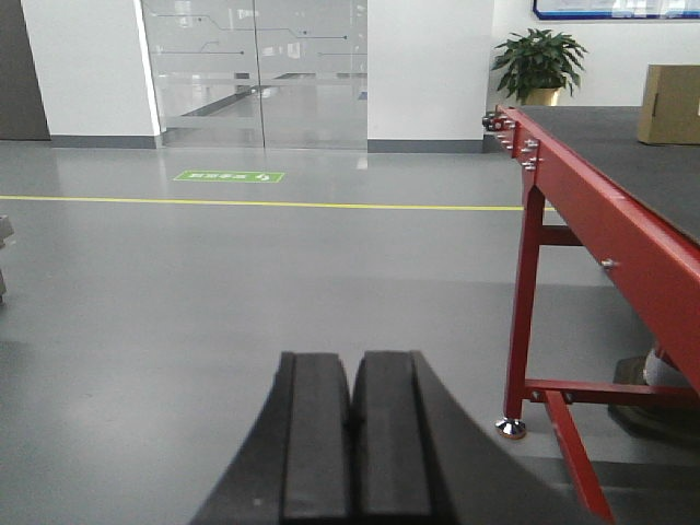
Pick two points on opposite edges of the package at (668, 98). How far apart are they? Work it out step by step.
Physical size: about 15.6 cm
Edge pixels: (668, 65), (668, 143)
Apparent size = 143 - 65 = 78 px
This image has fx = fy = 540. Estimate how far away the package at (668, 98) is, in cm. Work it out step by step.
Depth = focal length * physical size / apparent size = 540 * 15.6 / 78 = 108.0 cm
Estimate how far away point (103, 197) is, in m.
3.301
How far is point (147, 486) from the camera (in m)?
1.245
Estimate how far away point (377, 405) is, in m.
0.101
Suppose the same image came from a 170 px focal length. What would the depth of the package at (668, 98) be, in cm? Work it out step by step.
Depth = focal length * physical size / apparent size = 170 * 15.6 / 78 = 34.0 cm
